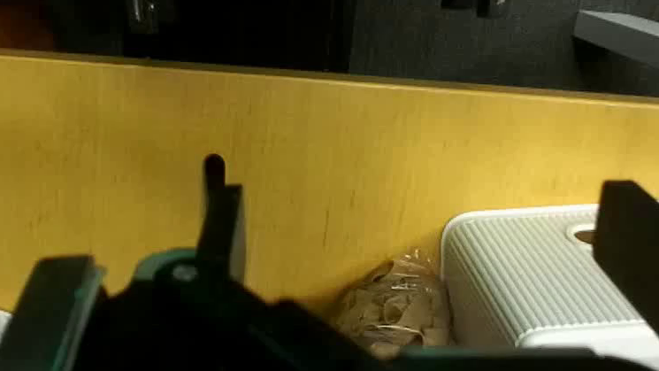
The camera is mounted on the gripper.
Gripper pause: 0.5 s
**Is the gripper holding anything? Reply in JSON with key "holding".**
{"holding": null}

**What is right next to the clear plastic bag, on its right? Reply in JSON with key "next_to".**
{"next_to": "white ribbed container"}

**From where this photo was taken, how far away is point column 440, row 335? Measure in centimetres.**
53.7 cm.

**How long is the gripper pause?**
0.5 seconds

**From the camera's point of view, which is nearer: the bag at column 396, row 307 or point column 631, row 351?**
Point column 631, row 351 is closer to the camera.

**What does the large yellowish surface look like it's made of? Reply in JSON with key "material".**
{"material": "wood"}

